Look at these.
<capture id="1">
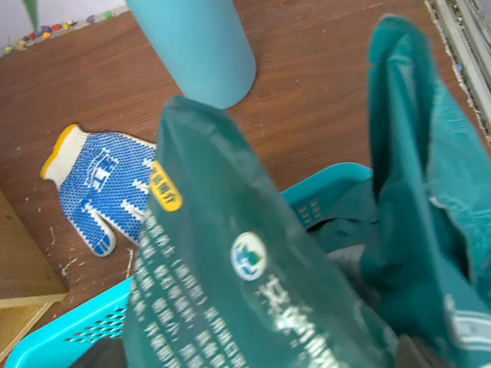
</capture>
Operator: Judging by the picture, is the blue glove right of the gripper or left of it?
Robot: left
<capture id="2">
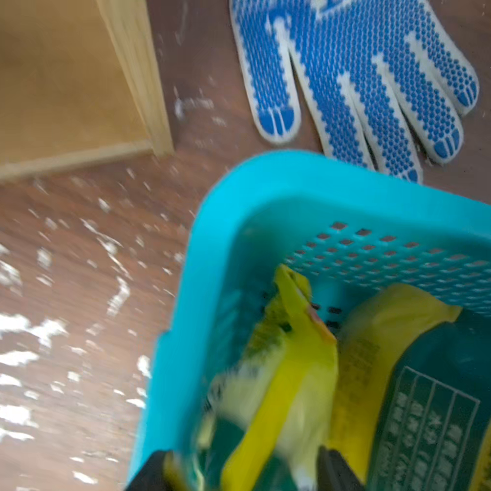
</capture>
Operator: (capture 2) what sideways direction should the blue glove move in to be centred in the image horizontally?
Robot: left
